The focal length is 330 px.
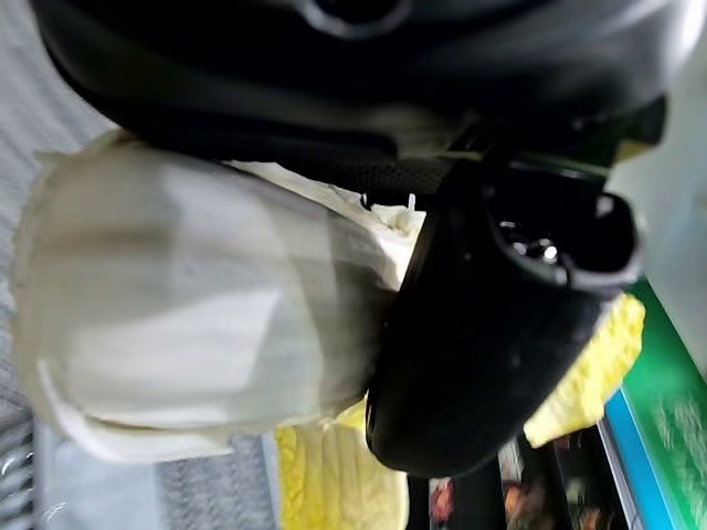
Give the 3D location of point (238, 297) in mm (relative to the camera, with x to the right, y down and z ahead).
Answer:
(-29, 4, 72)

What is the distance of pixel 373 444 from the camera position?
7.7 centimetres

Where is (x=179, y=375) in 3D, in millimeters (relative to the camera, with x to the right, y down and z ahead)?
(-43, 22, 76)

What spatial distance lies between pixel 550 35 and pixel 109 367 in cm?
9.6

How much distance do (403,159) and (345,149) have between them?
0.012 m

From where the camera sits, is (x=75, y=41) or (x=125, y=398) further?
(x=125, y=398)

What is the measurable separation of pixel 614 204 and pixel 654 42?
22 millimetres

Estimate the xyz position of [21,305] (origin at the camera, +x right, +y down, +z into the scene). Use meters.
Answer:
(-0.068, 0.005, 0.065)

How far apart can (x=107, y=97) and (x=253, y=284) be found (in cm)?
4.1

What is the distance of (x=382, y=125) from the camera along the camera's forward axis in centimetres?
5.5

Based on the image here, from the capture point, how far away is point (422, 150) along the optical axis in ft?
0.202

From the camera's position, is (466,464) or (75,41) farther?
(466,464)

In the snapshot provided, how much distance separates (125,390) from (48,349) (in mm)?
16

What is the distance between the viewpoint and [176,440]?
77mm

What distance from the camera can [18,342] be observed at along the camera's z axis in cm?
6.7

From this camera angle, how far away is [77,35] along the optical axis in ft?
0.158

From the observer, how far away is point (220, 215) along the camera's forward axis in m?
0.069

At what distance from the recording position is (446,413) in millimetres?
66

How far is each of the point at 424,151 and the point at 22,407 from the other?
33.24 inches

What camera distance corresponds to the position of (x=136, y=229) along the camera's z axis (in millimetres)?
63
